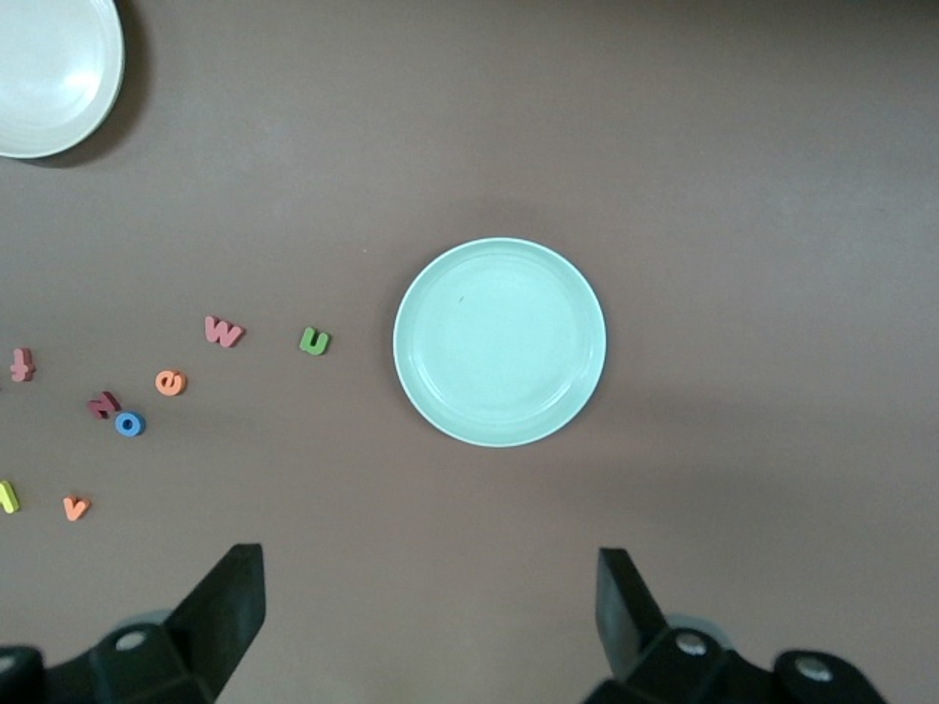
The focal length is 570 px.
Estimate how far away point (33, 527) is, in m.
0.601
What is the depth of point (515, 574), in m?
0.602
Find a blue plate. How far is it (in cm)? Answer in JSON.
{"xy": [501, 333], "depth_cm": 55.1}
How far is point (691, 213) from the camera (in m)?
0.532
